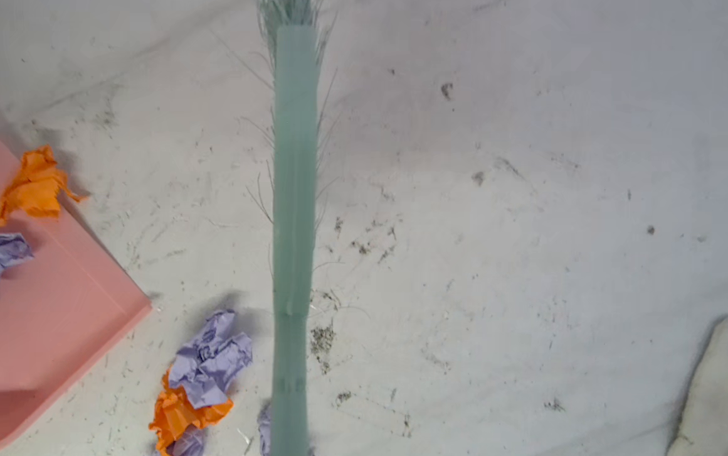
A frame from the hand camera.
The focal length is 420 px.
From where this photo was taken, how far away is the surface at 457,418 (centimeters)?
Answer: About 28.0 centimeters.
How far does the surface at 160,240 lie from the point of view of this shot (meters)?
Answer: About 0.241 meters.
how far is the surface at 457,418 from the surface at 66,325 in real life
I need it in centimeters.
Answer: About 25.0 centimeters.
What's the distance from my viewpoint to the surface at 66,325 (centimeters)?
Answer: About 22.3 centimeters.
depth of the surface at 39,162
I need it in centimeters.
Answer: About 21.2 centimeters.
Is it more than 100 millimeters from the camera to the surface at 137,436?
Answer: Yes.
